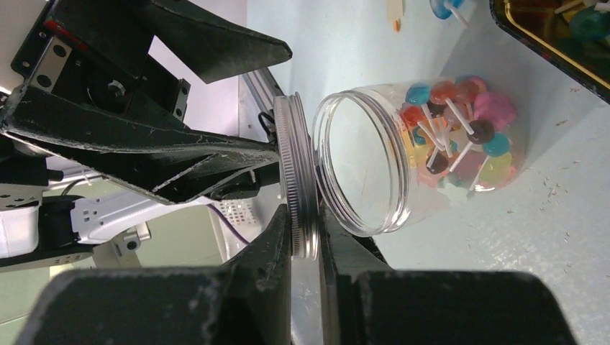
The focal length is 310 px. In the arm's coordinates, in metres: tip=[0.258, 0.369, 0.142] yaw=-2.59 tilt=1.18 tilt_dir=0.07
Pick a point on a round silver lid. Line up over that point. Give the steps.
Round silver lid: at (295, 172)
Going straight down, the gripper lands at: (493, 161)
Gap right in the picture ≈ 0.015 m (as if seen from straight overhead; perspective puts the point's pixel left of the landing spot)
Gap up in the picture ≈ 0.027 m (as if seen from straight overhead; perspective puts the point's pixel below the landing spot)
Picture right, in the arm's axes = (cos(yaw), sin(yaw)) = (cos(-2.59), sin(-2.59)) = (-0.852, -0.524)
Picture up, in the arm's axes = (-sin(yaw), cos(yaw)) = (0.524, -0.852)
Move = gap right × picture right + gap up × picture up = 0.015 × (-0.852, -0.524) + 0.027 × (0.524, -0.852) = (0.001, -0.031) m
Target = tip + move = (0.258, 0.369) + (0.001, -0.031) = (0.259, 0.338) m
Length of the move = √(0.001² + (-0.031)²) = 0.031 m
Already lined up (within 0.02 m)? 0.031 ≥ 0.02, so no
